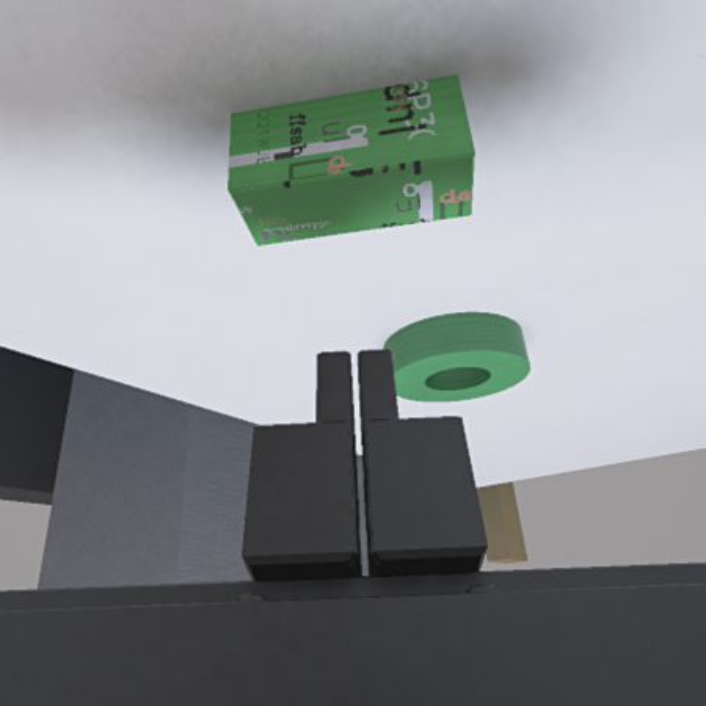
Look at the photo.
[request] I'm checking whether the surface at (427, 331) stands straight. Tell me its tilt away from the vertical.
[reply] 0°
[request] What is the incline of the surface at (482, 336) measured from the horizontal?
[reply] 90°
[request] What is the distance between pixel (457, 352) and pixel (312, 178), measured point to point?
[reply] 13.9 cm
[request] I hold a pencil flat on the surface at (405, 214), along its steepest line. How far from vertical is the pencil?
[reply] 90°
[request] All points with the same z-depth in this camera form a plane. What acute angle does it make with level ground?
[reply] 67°
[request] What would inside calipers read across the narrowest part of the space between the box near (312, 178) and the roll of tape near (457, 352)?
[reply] 11.0 cm
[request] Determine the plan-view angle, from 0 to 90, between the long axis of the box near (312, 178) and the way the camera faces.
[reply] 83°
